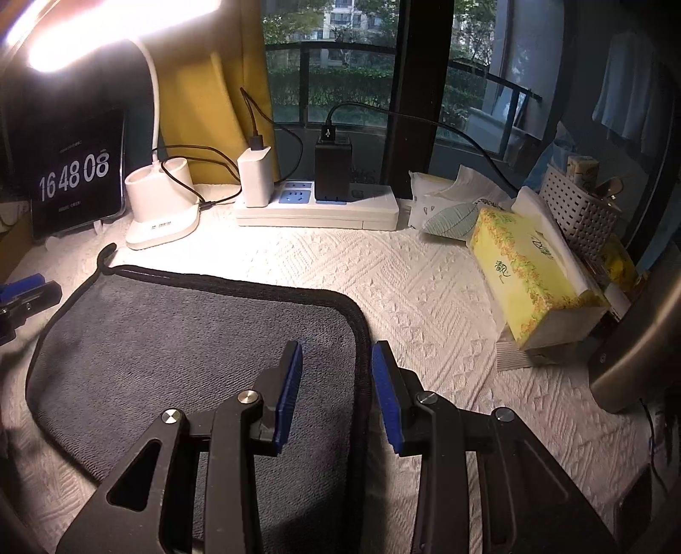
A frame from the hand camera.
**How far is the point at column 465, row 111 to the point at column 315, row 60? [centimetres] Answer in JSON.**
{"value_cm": 142.4}

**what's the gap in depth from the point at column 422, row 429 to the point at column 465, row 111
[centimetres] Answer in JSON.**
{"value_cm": 177.4}

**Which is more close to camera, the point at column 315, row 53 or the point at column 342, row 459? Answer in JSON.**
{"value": "point at column 342, row 459"}

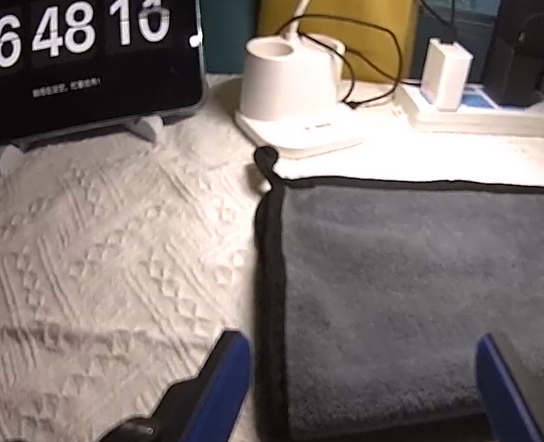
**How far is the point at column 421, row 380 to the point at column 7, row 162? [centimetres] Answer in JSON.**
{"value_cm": 34.6}

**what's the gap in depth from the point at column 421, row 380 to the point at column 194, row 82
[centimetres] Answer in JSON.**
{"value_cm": 20.5}

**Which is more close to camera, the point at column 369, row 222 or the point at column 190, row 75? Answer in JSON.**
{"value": "point at column 369, row 222"}

